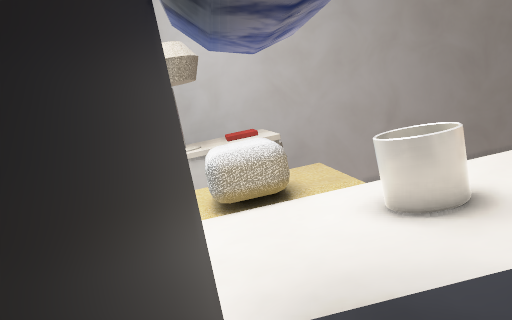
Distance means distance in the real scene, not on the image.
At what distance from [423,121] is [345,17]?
1059 mm

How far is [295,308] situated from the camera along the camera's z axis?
340mm

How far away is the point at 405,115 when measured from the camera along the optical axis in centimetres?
353.9

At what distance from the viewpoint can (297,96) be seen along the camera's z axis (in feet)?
11.224

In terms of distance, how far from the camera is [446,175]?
487mm

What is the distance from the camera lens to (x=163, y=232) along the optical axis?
11.1 cm

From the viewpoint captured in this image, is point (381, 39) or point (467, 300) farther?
point (381, 39)

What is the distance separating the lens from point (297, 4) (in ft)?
0.612

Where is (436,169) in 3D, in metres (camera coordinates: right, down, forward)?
(0.202, 0.011, 0.485)

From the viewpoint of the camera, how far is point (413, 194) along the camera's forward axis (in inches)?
19.61

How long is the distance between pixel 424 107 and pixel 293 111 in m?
1.090

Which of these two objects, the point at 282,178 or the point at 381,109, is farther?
the point at 381,109

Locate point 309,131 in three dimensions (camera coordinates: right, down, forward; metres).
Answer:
(0.427, -0.227, 3.462)

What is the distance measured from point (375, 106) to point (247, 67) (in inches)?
42.48

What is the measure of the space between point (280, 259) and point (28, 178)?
0.425 m

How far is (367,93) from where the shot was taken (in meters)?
3.483

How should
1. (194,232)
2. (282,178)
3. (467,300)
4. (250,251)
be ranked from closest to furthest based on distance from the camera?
(194,232) < (467,300) < (250,251) < (282,178)

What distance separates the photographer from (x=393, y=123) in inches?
139.16

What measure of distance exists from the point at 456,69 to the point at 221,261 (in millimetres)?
3598

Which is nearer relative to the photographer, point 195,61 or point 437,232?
point 437,232

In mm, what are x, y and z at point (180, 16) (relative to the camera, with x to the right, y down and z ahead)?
(-46, -88, 266)

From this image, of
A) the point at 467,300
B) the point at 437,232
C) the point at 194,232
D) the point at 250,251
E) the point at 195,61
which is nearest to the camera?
the point at 194,232

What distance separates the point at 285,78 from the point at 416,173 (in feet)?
9.768
